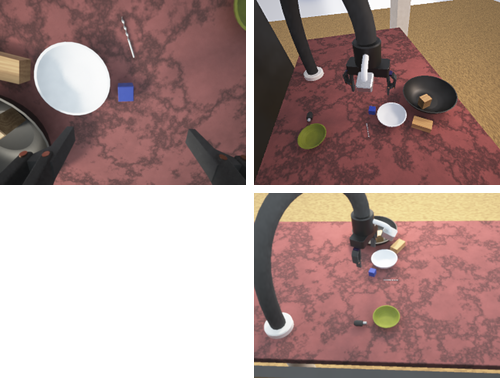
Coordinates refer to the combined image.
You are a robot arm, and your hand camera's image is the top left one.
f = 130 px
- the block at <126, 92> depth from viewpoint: 180 millimetres
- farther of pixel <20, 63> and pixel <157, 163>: Pixel <157, 163>
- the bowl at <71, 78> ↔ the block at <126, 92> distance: 85 millimetres
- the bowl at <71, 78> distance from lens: 190 millimetres
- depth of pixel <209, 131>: 232 millimetres
